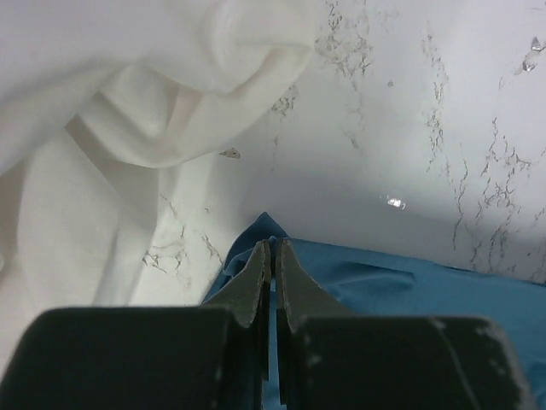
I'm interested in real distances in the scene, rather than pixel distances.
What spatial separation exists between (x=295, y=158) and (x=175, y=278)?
4.21 inches

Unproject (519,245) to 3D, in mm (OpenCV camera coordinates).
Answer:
(196, 32, 269)

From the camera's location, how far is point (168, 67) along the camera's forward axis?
107 mm

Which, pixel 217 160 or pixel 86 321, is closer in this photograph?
pixel 86 321

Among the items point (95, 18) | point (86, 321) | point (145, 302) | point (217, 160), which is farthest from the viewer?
point (145, 302)

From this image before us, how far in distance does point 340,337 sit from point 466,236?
26.0 centimetres

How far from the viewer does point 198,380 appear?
0.030 m

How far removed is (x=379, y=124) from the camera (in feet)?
0.678

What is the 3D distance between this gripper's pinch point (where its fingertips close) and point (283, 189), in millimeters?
65

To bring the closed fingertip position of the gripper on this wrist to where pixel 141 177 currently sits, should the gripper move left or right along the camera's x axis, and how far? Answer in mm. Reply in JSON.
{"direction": "left", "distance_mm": 59}

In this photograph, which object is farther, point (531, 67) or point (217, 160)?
point (531, 67)

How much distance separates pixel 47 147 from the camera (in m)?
0.104

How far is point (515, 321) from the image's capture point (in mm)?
311

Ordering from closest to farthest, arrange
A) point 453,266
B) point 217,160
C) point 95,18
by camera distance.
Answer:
point 95,18 < point 217,160 < point 453,266

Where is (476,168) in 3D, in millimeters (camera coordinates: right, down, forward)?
(140, -26, 234)

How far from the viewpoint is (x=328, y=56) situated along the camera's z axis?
0.186m

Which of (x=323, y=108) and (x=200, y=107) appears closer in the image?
(x=200, y=107)

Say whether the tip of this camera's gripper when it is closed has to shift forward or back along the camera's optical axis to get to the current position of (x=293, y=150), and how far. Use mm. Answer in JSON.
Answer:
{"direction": "forward", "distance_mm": 51}

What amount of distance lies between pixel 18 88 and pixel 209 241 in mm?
144

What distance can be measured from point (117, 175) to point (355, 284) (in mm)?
196

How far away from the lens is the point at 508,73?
0.214m

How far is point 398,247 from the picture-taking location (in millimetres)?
242

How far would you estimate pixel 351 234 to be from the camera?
22.9 cm

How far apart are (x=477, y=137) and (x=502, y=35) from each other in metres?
0.062

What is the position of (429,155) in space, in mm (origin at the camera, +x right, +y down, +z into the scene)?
(101, -34, 222)

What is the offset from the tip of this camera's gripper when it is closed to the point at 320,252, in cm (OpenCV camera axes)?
(3.0, 1.3, 7.8)

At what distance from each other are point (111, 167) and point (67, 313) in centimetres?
10.9
